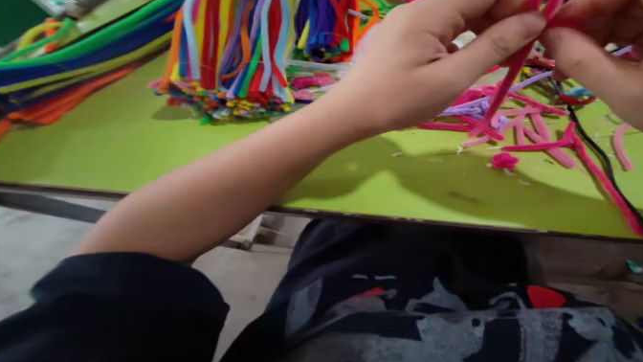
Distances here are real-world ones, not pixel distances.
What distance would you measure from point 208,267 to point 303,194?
87.9cm

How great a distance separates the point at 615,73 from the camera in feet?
0.317

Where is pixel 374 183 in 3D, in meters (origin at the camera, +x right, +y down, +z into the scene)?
(0.046, 0.003, 0.263)

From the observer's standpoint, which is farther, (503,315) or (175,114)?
(175,114)

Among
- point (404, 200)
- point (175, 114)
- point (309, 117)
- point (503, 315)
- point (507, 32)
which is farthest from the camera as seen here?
point (175, 114)

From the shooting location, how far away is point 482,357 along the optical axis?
17.6 cm

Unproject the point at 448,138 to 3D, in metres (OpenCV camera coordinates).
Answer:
(0.124, -0.055, 0.275)

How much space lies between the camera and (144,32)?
395 mm

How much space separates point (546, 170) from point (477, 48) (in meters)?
0.193

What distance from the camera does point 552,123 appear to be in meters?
0.257

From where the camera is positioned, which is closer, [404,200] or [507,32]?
[507,32]

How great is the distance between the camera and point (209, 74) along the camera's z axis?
0.318 m

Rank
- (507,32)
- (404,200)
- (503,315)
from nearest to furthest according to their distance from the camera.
(507,32) < (503,315) < (404,200)

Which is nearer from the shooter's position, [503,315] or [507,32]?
[507,32]

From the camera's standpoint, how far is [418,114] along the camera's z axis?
5.66 inches

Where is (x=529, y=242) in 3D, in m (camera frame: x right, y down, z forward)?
(0.347, 0.142, 0.449)

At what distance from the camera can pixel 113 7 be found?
0.498m

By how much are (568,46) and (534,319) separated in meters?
0.224

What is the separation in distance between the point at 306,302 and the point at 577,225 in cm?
26.3

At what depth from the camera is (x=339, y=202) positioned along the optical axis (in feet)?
0.862

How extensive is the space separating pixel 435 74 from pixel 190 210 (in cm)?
17.3

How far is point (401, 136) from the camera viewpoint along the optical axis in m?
0.288

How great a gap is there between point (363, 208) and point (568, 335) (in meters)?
0.183
